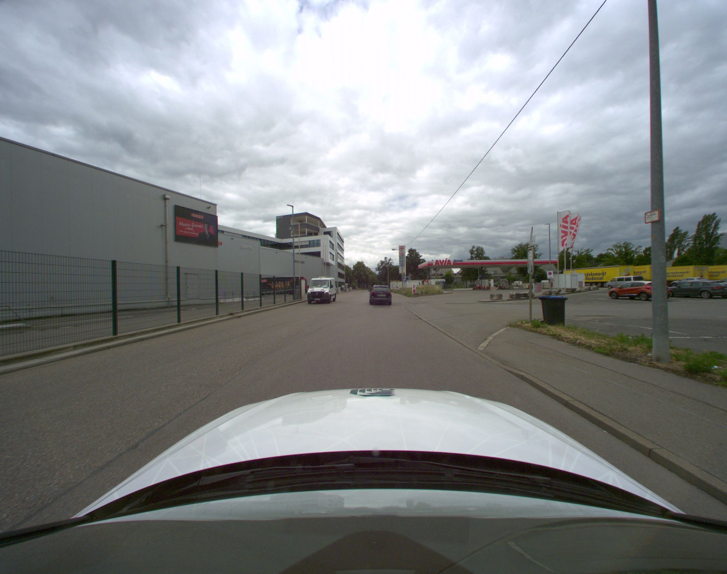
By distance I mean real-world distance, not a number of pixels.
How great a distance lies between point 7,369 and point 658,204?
39.7 feet

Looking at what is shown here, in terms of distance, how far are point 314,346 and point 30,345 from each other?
740 centimetres

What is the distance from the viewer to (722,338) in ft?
22.7

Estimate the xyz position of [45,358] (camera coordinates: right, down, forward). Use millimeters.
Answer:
(-6842, 1516, 5755)

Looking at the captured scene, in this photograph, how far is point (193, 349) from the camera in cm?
669

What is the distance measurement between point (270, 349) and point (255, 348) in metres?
0.43

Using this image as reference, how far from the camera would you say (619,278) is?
40.6 metres

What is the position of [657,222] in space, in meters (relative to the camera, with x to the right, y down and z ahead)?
(5.16, -1.11, 4.85)

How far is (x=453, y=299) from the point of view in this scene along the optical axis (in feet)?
87.3

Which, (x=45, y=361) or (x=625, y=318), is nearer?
(x=45, y=361)

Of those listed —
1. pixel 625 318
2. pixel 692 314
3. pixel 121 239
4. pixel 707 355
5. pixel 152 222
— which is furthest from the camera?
pixel 152 222

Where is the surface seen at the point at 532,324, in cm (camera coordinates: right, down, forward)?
(538, 128, 890)

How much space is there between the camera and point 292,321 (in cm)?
1166

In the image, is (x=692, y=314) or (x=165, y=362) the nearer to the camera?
(x=165, y=362)

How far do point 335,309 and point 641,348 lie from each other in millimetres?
14433

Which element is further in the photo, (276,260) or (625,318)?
(276,260)

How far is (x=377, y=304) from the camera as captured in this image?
22.2 m

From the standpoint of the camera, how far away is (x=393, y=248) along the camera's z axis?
46.8 metres

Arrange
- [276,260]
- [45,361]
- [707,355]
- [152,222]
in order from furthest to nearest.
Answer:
[276,260] > [152,222] > [45,361] > [707,355]

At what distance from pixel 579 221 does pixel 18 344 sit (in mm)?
45394

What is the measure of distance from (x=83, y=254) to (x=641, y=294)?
40797 millimetres

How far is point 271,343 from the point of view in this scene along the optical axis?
731 cm

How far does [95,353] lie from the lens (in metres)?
6.35
